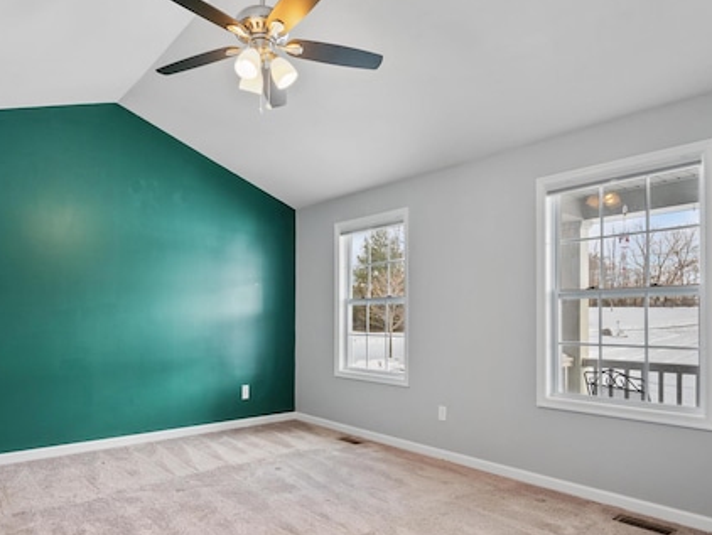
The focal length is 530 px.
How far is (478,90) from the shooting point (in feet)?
11.9

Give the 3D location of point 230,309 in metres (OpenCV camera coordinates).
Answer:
(-1.33, 0.45, 5.47)

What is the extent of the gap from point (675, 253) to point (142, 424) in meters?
4.41

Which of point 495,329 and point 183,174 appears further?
point 183,174

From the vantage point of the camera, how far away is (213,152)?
17.4 feet

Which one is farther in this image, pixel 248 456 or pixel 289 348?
pixel 289 348

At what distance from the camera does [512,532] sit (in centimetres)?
295

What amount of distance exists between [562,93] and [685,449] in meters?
2.23

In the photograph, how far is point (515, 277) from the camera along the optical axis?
13.5 feet

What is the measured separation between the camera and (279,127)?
460 cm

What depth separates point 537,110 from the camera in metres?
3.71

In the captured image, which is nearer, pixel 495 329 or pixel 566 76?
pixel 566 76

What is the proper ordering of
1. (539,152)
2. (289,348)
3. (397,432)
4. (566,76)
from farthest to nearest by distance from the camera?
(289,348) → (397,432) → (539,152) → (566,76)

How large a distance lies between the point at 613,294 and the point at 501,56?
1690mm

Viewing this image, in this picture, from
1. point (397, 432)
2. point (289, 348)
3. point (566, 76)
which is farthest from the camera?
point (289, 348)

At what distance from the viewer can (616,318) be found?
3773mm

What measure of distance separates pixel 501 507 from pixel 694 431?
1166 mm

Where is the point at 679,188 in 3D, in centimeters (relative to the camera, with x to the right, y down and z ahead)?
(201, -48, 363)

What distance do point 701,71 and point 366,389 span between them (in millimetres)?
3463

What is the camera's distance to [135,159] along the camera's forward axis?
193 inches

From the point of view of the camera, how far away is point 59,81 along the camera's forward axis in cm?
397

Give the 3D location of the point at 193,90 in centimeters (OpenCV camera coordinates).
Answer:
(-132, -141, 428)

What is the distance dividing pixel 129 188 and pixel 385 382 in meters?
3.00
